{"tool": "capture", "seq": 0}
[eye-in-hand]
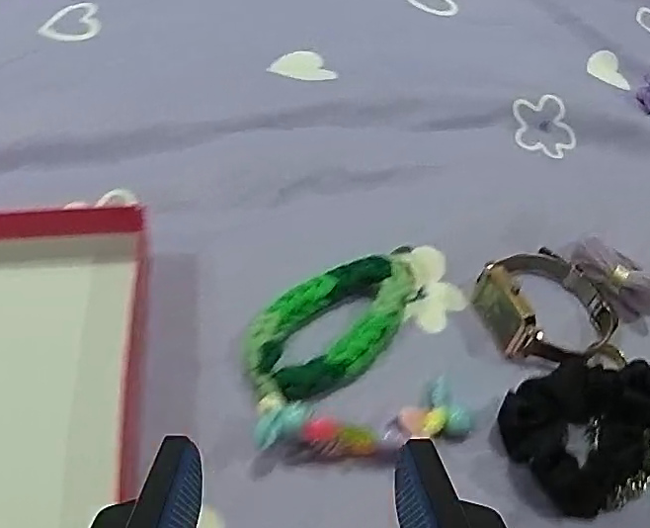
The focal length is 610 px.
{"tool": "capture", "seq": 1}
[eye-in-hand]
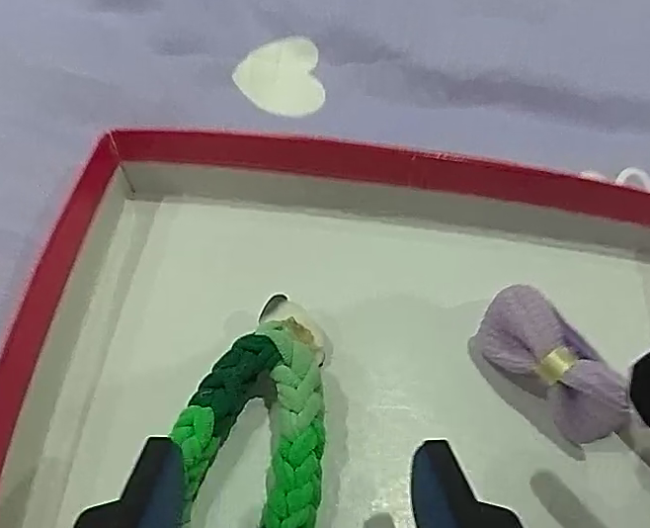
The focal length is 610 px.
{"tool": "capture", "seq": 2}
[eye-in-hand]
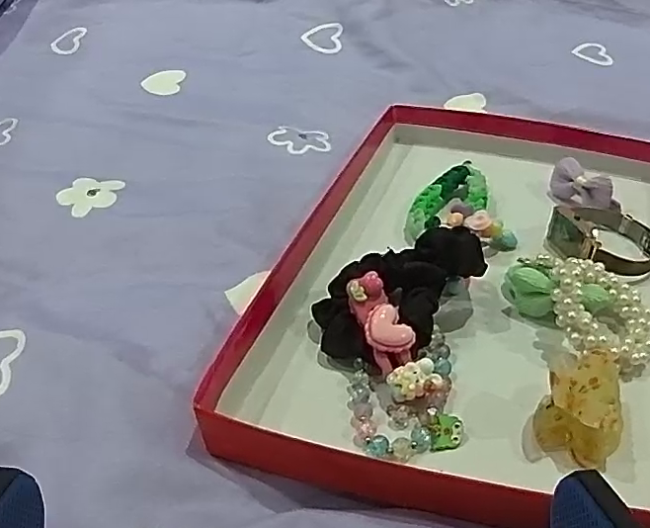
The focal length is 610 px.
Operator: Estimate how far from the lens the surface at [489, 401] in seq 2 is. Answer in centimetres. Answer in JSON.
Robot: {"estimate_cm": 24.1}
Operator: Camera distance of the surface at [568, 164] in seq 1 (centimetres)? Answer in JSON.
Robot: {"estimate_cm": 21.7}
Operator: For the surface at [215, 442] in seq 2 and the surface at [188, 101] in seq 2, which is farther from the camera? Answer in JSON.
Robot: {"estimate": "surface at [188, 101] in seq 2"}
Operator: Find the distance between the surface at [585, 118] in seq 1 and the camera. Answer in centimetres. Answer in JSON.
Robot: {"estimate_cm": 22.6}
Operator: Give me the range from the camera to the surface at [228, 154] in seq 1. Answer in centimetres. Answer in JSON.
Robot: {"estimate_cm": 18.9}
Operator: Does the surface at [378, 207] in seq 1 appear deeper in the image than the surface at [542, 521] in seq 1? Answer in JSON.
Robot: {"estimate": true}
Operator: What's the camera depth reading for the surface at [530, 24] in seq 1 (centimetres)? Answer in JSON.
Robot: {"estimate_cm": 24.2}
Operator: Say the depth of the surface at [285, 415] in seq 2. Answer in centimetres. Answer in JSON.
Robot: {"estimate_cm": 23.9}
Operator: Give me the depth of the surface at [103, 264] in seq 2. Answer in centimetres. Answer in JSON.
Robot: {"estimate_cm": 31.2}
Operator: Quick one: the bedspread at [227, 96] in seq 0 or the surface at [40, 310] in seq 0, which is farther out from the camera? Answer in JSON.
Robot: {"estimate": "bedspread at [227, 96] in seq 0"}
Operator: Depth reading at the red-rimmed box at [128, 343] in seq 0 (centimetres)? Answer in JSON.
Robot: {"estimate_cm": 19.6}
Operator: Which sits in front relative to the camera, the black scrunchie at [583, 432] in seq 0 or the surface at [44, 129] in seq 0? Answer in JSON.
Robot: {"estimate": "black scrunchie at [583, 432] in seq 0"}
